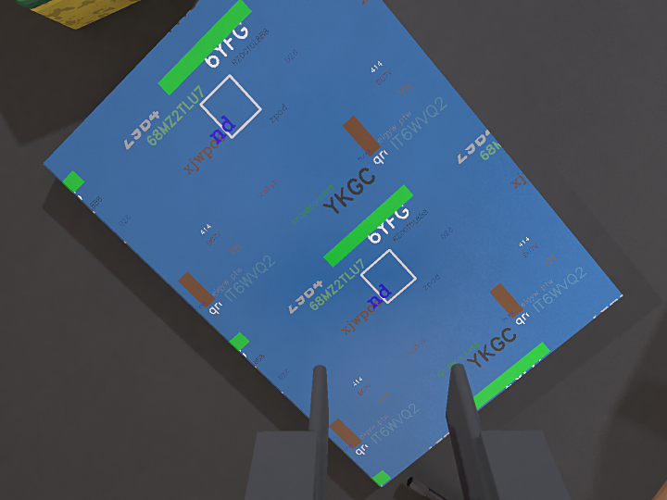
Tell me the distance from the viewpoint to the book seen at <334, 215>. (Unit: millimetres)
193
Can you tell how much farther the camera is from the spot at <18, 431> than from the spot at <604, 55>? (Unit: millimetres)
32
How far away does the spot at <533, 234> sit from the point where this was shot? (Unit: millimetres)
196
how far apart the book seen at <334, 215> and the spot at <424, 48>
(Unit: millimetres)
76
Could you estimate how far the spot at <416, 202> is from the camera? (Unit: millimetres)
192
